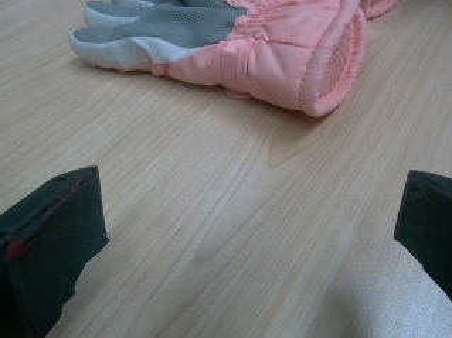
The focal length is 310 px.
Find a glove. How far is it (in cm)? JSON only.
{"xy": [277, 48], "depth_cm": 15.4}
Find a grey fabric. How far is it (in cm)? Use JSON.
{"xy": [190, 23], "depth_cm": 18.4}
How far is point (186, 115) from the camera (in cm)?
18.0
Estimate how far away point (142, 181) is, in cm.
14.9
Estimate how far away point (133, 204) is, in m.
0.141
